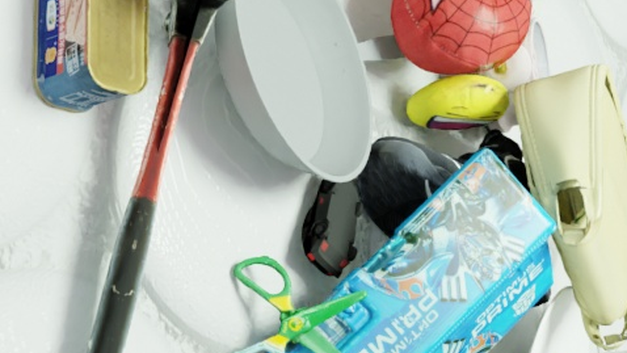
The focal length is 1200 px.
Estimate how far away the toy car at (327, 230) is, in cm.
98.1
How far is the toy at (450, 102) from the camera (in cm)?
109.4
